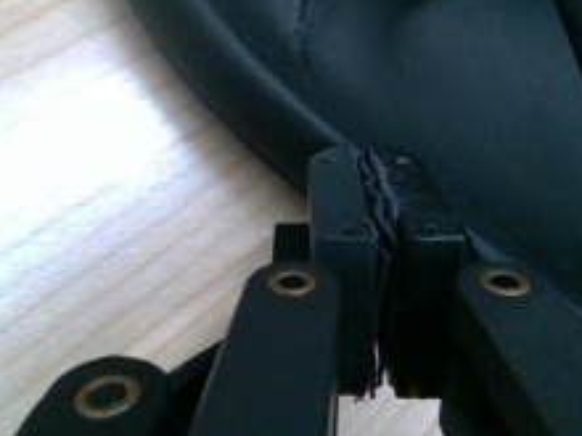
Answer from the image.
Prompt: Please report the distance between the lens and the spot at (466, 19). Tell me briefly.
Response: Roughly 133 mm from the viewpoint.

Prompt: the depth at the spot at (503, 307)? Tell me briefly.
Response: Roughly 69 mm.

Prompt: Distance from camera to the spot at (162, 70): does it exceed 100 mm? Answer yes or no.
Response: yes

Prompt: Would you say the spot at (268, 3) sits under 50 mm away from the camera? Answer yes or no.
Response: no

